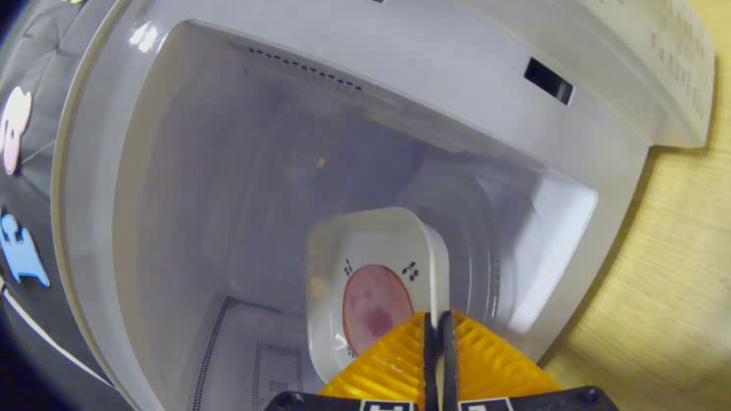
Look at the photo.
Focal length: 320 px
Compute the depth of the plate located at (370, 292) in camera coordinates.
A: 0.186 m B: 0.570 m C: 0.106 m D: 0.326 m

A

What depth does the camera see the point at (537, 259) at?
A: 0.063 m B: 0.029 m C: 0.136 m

C

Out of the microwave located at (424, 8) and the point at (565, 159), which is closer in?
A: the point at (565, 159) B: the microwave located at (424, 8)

B

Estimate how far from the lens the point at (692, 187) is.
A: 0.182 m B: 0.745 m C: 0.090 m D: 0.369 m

C

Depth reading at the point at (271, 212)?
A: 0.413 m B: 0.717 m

A

